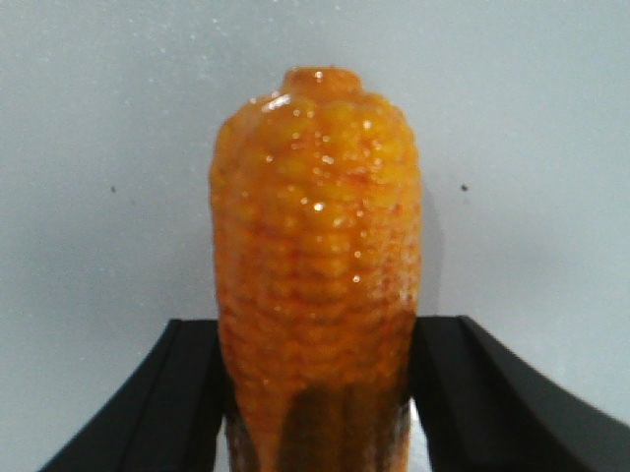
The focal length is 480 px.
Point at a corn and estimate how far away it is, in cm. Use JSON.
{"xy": [316, 174], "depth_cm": 8.6}
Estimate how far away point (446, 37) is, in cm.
12.9
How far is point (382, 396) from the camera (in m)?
0.098
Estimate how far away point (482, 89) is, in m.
0.130
